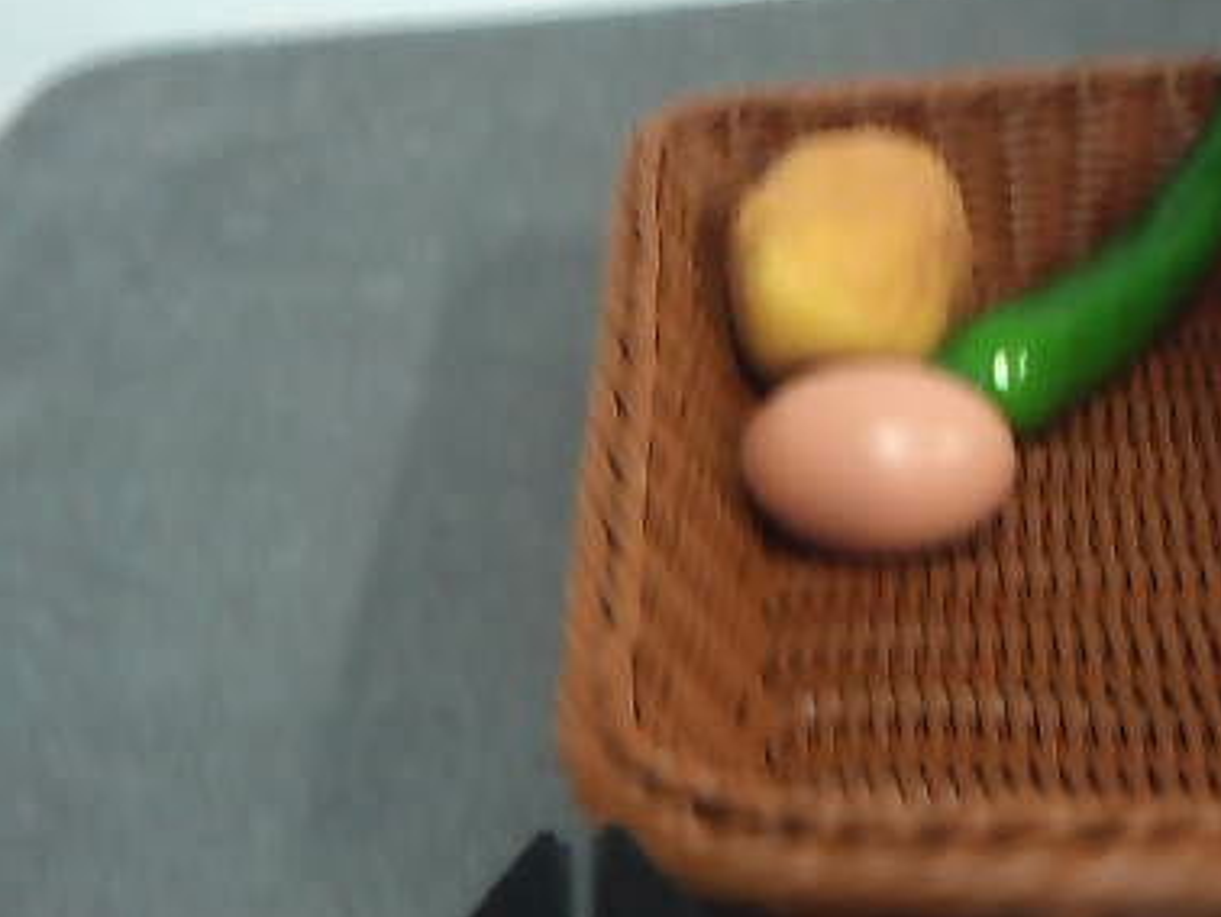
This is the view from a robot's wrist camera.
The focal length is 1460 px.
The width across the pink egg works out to 6 cm.
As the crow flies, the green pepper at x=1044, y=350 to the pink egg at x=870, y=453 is 7 cm.
